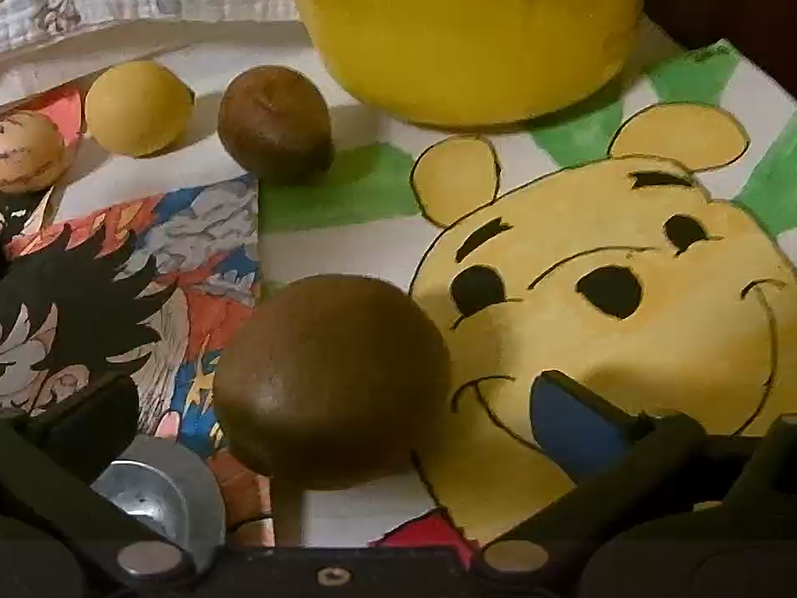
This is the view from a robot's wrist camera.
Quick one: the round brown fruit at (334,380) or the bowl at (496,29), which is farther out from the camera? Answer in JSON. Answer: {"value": "bowl"}
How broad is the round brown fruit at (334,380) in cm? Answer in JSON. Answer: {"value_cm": 5.5}
